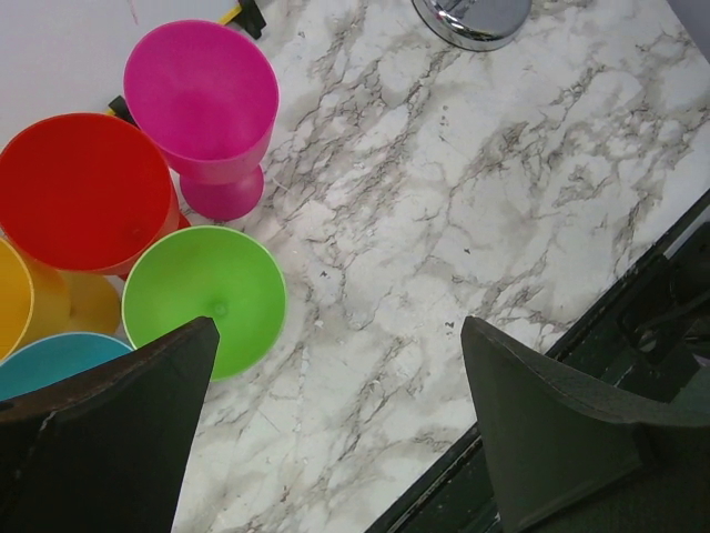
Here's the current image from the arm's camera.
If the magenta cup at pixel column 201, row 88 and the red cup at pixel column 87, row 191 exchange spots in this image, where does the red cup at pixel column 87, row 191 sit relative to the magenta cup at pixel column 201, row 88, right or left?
right
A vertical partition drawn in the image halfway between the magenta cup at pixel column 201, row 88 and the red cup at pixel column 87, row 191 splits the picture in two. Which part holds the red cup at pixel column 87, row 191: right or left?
left
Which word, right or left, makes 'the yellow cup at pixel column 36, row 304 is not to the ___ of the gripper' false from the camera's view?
left
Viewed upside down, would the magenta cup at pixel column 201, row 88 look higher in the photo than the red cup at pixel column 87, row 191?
no
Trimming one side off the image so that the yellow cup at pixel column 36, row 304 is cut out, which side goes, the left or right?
left
